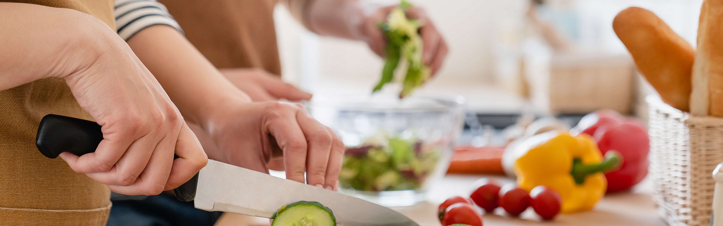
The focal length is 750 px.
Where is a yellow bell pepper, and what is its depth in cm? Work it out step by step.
Pixel: (566, 168)
Opposite edges: (520, 156), (606, 181)
Span in pixels = √((606 - 520)² + (181 - 156)²) = 90 px
True span ≈ 9.5 cm
Distance from the camera = focal length · true span / span in pixels = 750 · 9.5 / 90 = 79.2 cm
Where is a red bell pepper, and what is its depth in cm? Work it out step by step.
Pixel: (621, 142)
Opposite edges: (598, 111), (640, 181)
Span in pixels = √((640 - 598)² + (181 - 111)²) = 82 px
True span ≈ 9.3 cm
Distance from the camera = focal length · true span / span in pixels = 750 · 9.3 / 82 = 85.1 cm
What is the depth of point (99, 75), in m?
0.430
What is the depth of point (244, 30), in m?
0.869
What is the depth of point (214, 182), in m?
0.513
